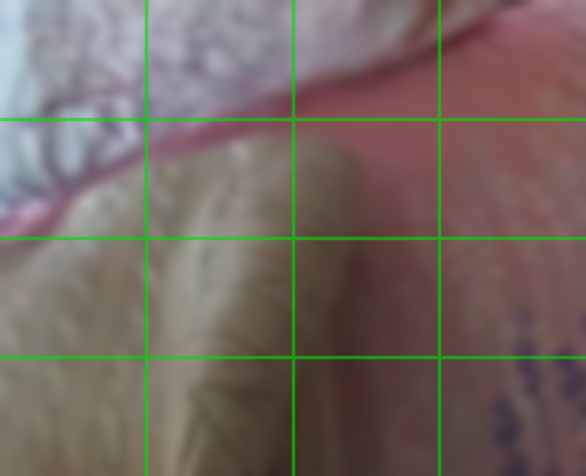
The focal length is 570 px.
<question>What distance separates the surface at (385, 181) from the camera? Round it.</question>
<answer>Maybe 22 centimeters.</answer>
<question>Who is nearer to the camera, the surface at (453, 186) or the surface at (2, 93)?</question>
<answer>The surface at (453, 186) is closest.</answer>
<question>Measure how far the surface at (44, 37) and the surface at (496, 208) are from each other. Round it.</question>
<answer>Around 20 centimeters, point to point.</answer>
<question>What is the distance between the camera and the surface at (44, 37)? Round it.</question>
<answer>23 centimeters from the camera.</answer>
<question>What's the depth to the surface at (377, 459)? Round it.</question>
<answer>The camera is 16 centimeters from the surface at (377, 459).</answer>
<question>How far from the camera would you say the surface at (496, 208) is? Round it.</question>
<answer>Approximately 19 centimeters.</answer>
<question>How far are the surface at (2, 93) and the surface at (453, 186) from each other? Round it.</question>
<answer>Roughly 21 centimeters in a straight line.</answer>
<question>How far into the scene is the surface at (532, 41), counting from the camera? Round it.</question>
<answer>Around 24 centimeters.</answer>
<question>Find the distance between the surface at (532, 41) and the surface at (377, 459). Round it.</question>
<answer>20 centimeters</answer>
